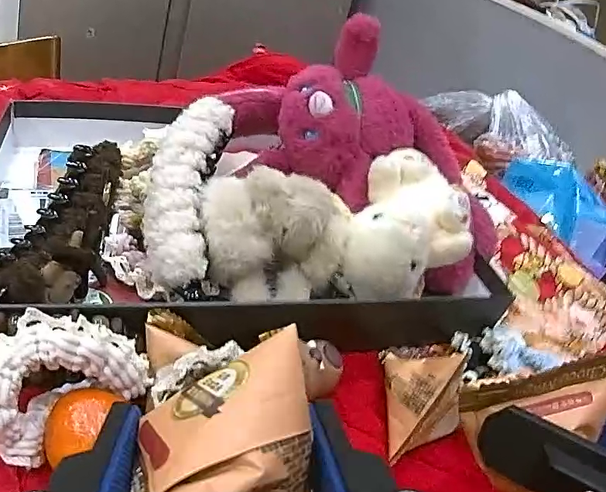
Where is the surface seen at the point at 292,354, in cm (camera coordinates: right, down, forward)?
(-0.2, 2.5, 10.7)

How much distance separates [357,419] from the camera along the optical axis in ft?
0.718

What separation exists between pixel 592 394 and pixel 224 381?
0.113 m

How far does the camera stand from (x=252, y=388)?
0.095 metres

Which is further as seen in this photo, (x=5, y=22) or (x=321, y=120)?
(x=5, y=22)

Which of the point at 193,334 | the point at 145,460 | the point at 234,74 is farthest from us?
the point at 234,74

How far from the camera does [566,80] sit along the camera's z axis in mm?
766

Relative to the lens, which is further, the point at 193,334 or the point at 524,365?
the point at 524,365

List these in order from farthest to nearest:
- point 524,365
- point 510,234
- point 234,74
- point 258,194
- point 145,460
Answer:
1. point 234,74
2. point 510,234
3. point 524,365
4. point 258,194
5. point 145,460

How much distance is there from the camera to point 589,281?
39.9 centimetres

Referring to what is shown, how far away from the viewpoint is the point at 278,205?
0.757 feet

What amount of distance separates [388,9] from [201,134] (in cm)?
117.3

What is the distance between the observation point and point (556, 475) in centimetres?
10.1

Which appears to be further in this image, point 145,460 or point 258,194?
point 258,194

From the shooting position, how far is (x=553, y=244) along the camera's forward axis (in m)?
0.430

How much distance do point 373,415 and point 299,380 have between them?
137mm

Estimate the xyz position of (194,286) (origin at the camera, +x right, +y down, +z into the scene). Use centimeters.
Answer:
(-5.0, 1.9, 21.6)

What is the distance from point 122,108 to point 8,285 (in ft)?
0.667

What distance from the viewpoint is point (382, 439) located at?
213 mm

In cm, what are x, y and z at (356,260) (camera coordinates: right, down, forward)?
(2.7, 0.7, 23.9)

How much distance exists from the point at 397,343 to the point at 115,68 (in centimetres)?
116.5

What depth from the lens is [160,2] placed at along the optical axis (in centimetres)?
107.9

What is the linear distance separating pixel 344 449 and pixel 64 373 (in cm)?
12.0
